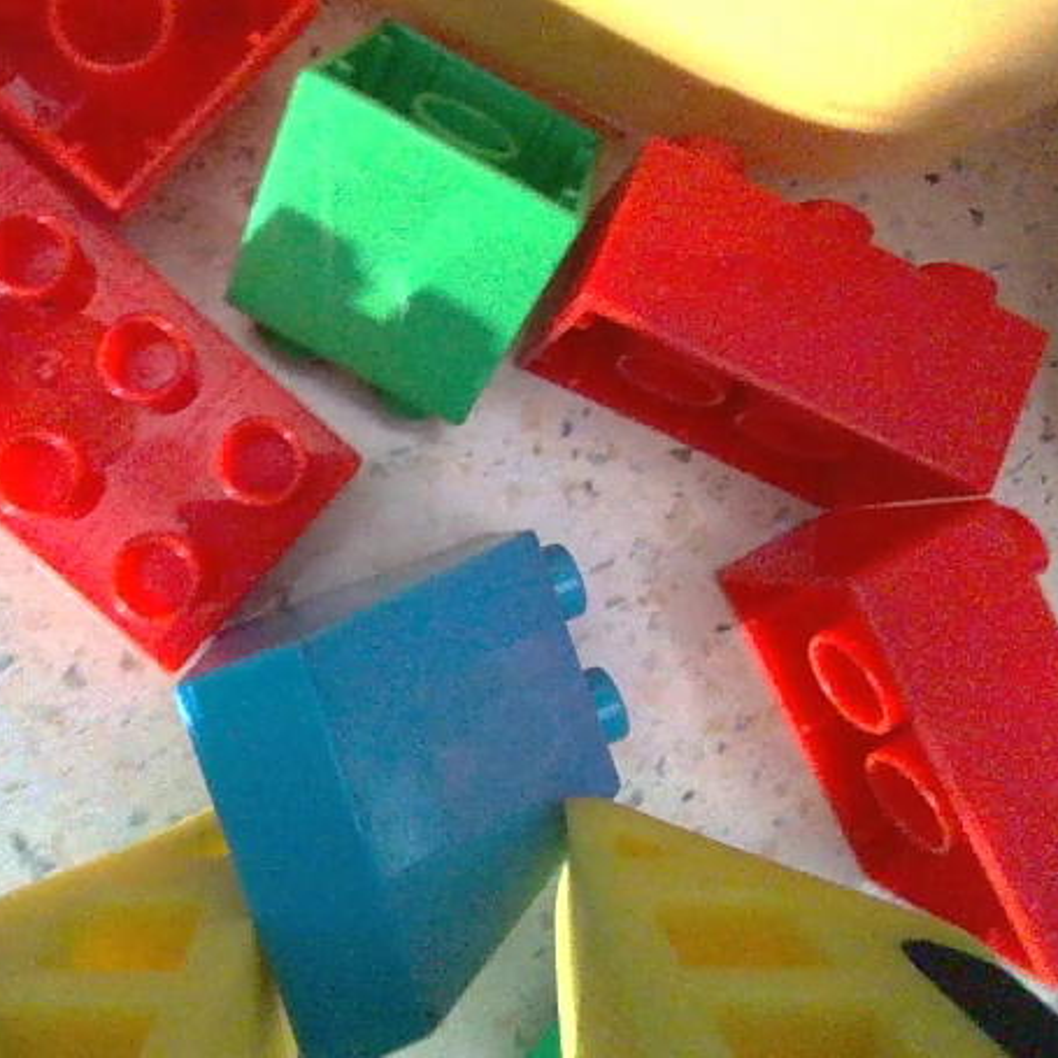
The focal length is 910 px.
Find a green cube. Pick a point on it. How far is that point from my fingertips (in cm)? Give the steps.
Where the fingertips would meet: pixel (426, 847), depth ≈ 9.3 cm
Green cube: pixel (422, 203), depth ≈ 9.3 cm
Forward = object depth − fingertip depth = 9.3 − 9.3 = 0.0 cm
Right of the fingertips ≈ 0.0 cm
Down from the fingertips ≈ -6.6 cm
Distance = √(forward² + right² + down²) = √(0.0² + 0.0² + (-6.6)²) = 6.6 cm
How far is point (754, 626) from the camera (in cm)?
11.8
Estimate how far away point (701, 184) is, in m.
0.09
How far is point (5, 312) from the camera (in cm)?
9.6
